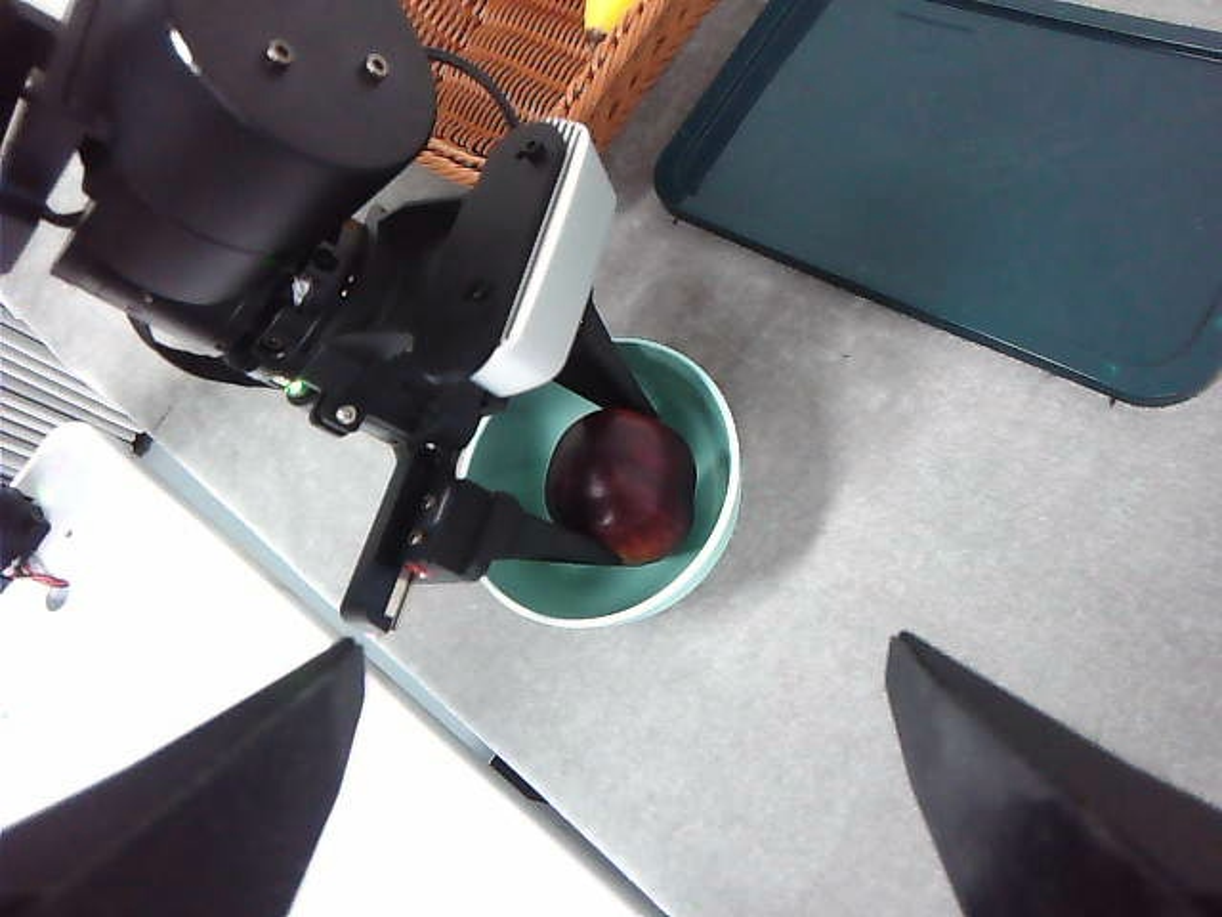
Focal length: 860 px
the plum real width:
59 mm
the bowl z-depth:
332 mm
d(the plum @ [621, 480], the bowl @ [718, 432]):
48 mm
